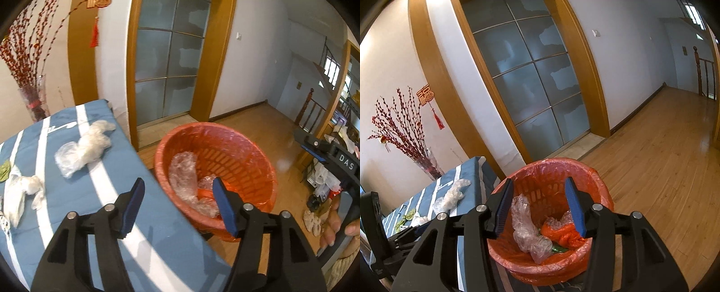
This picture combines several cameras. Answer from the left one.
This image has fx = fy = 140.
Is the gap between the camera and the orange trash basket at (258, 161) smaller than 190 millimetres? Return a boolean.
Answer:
false
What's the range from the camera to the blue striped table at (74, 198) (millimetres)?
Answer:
about 159 millimetres
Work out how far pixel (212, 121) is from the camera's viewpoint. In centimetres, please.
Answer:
about 186.7 centimetres
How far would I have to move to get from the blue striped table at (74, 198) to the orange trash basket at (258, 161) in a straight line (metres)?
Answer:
about 0.408 metres
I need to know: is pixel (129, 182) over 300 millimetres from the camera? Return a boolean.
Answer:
false
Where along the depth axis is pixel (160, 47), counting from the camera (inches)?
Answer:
about 40.5 inches
